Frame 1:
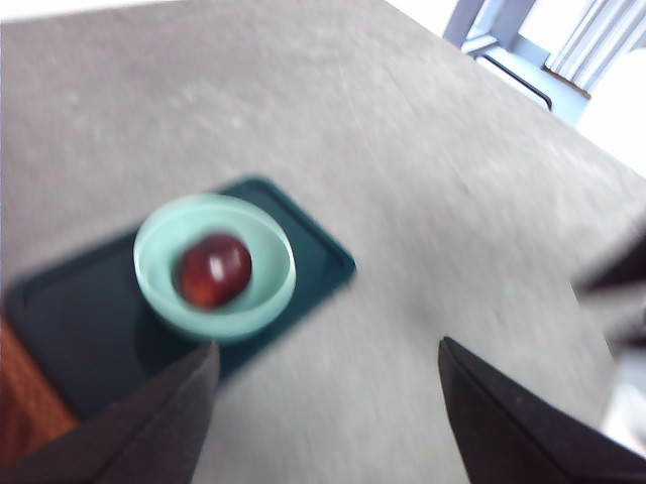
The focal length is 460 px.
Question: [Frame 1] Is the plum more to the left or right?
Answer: left

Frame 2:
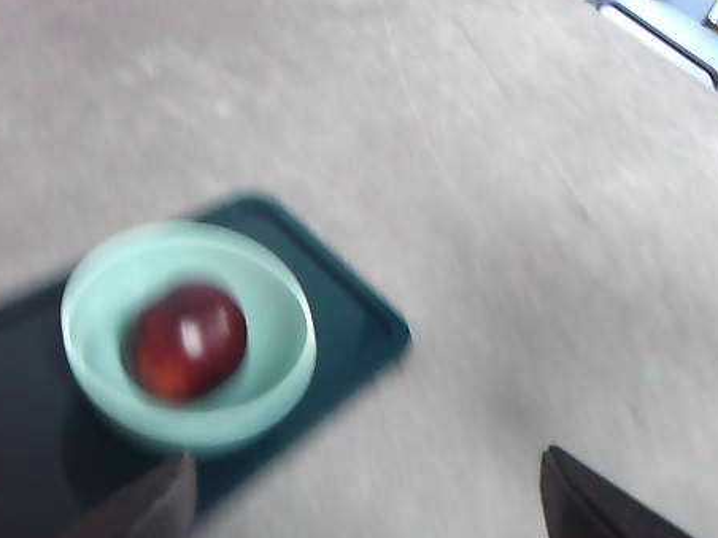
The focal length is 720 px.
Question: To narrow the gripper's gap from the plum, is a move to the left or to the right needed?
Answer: left

